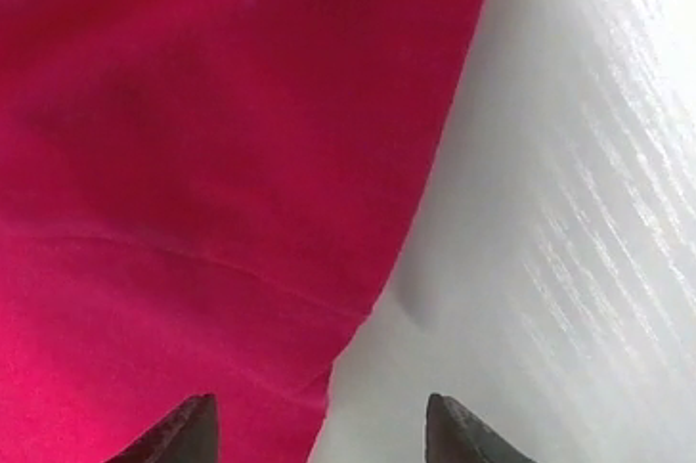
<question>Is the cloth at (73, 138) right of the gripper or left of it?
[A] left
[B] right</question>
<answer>A</answer>
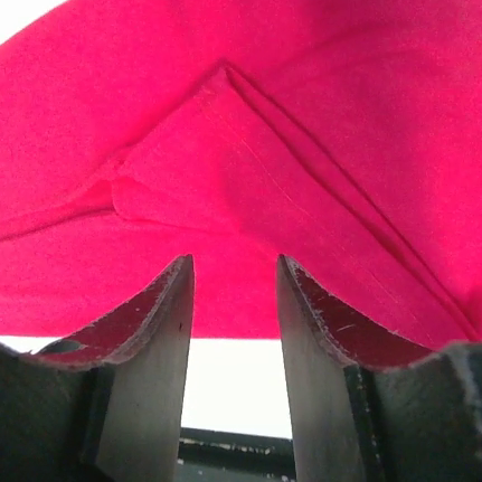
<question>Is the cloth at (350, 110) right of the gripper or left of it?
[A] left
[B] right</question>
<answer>B</answer>
